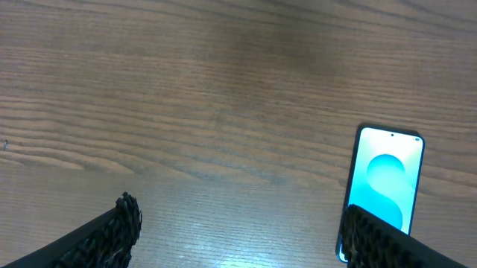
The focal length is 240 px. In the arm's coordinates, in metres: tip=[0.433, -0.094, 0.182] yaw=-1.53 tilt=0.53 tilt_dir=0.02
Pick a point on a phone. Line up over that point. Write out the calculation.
Phone: pixel (388, 152)
Spot straight below the gripper: (237, 174)
Error right in the image ~ 0.172 m
Error up in the image ~ 0.028 m
Image right, in the arm's axes = (cos(yaw), sin(yaw)) = (cos(-1.53), sin(-1.53)) = (0.041, -0.999)
Image up, in the arm's axes = (-sin(yaw), cos(yaw)) = (0.999, 0.041)
Move = error right * image right + error up * image up = 0.172 * (0.041, -0.999) + 0.028 * (0.999, 0.041) = (0.035, -0.171) m
Goal = tip + move = (0.433, -0.094) + (0.035, -0.171) = (0.468, -0.265) m
Distance to move = sqrt(0.035**2 + (-0.171)**2) = 0.175 m
Lined up already (within 0.02 m)? 0.175 >= 0.02, so no
